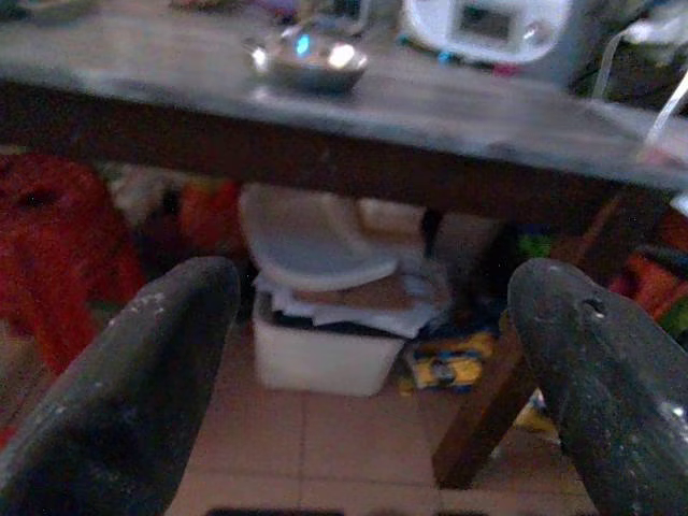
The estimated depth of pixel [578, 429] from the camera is 3 in.
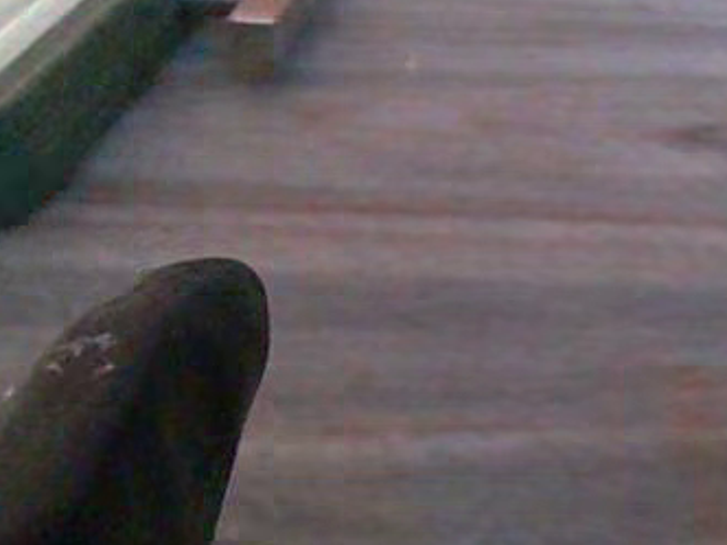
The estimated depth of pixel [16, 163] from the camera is 7 in.
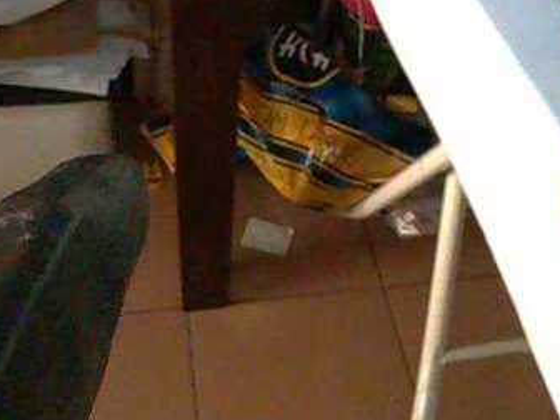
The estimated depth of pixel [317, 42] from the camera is 36 in.
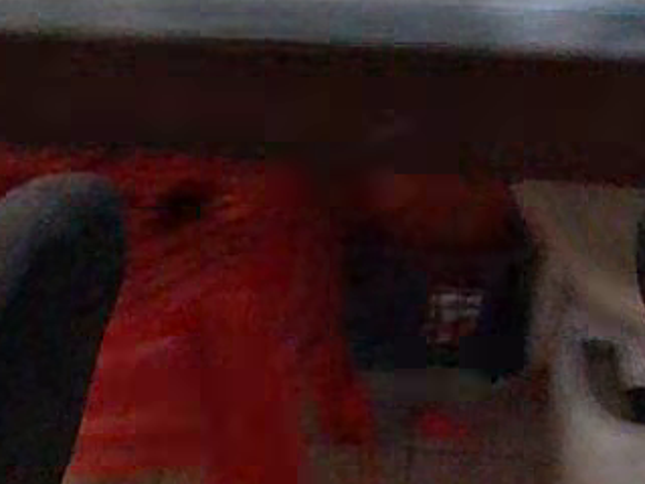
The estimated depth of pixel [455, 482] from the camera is 35 in.
